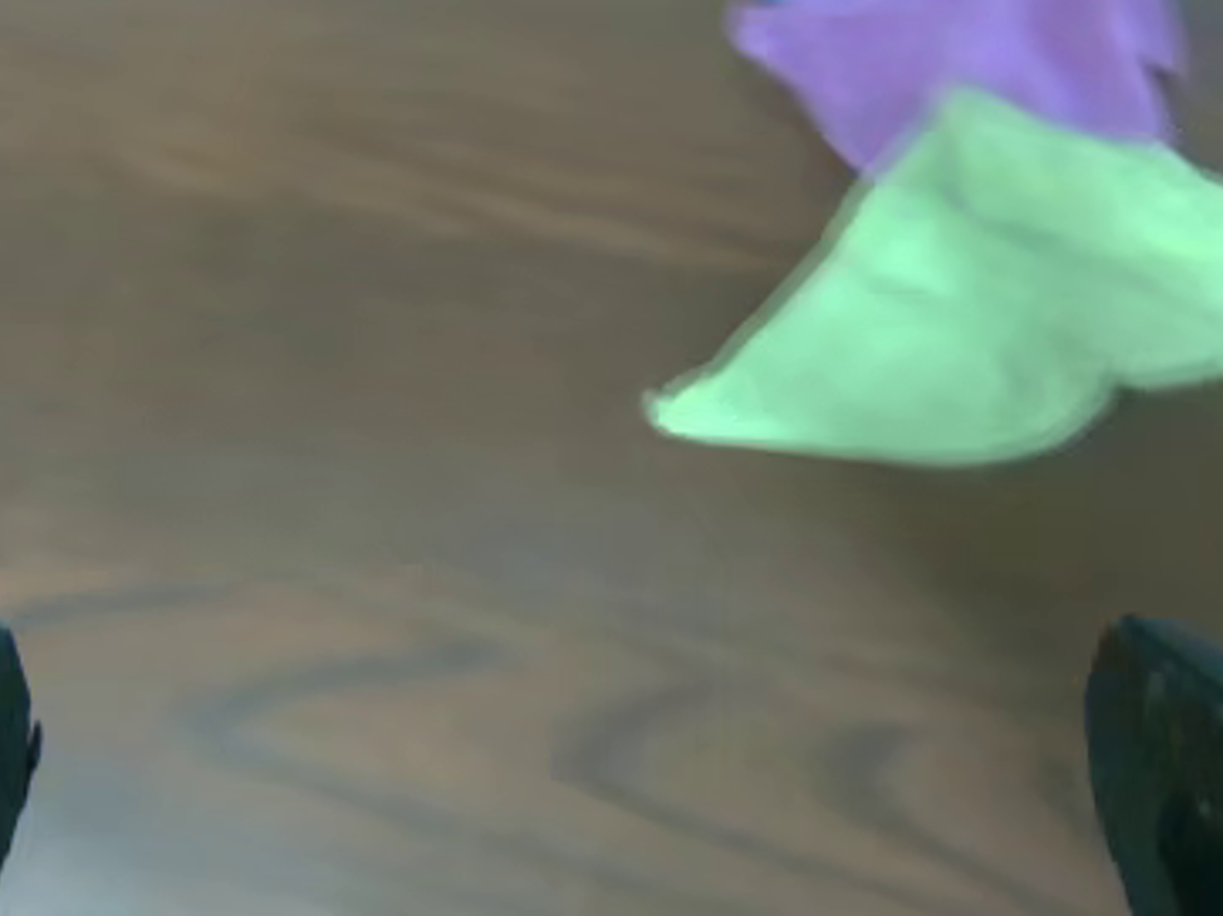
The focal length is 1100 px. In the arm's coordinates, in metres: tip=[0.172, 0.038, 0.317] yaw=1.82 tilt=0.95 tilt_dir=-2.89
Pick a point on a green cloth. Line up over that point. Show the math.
Green cloth: at (1049, 272)
Going straight down, the gripper lands at: (536, 877)
Error right in the picture ≈ 0.213 m
Error up in the picture ≈ 0.226 m
Picture right, in the arm's axes = (cos(yaw), sin(yaw)) = (cos(1.82), sin(1.82)) = (-0.247, 0.969)
Picture up, in the arm's axes = (-sin(yaw), cos(yaw)) = (-0.969, -0.247)
Move = error right × picture right + error up × picture up = 0.213 × (-0.247, 0.969) + 0.226 × (-0.969, -0.247) = (-0.272, 0.151) m
Target = tip + move = (0.172, 0.038) + (-0.272, 0.151) = (-0.100, 0.189) m
Length of the move = √((-0.272)² + 0.151²) = 0.311 m
Lined up already (within 0.02 m)? 0.311 ≥ 0.02, so no
